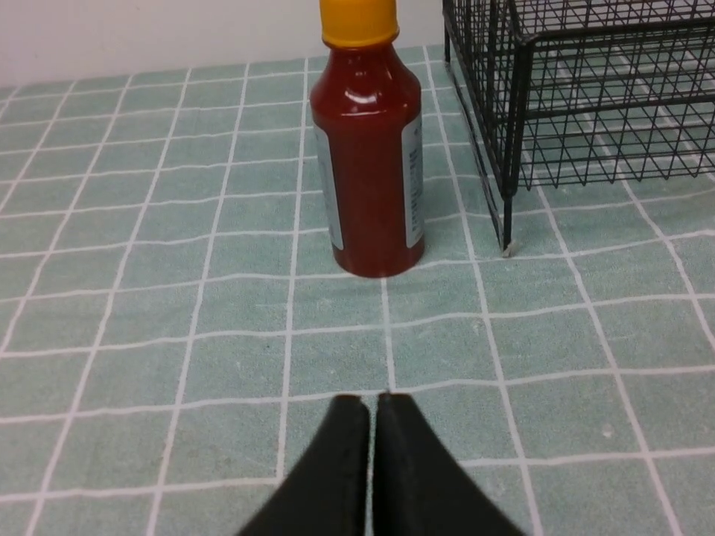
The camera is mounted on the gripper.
### Give me the depth of point (161, 361). Measure in millimetres. Tell me briefly.
Roughly 332 millimetres.

### Tell me the distance between point (34, 140) and point (330, 497). Measure in millimetres. Tell me briefly.
Around 501 millimetres.

### How far does point (702, 499) lie from the point of view of this shot? Measure in millimetres. Tell me briefly.
The depth is 256 millimetres.

### Tell me the distance from the camera to point (330, 497). Measure in millimetres. Tell me briefly.
It's roughly 81 millimetres from the lens.

### Would point (34, 140) be farther from the viewpoint than point (133, 351)? Reply YES or NO.
YES

### I'd like the distance from the camera to point (165, 479). Measure in millimetres. Tell me briefly.
It's 283 millimetres away.

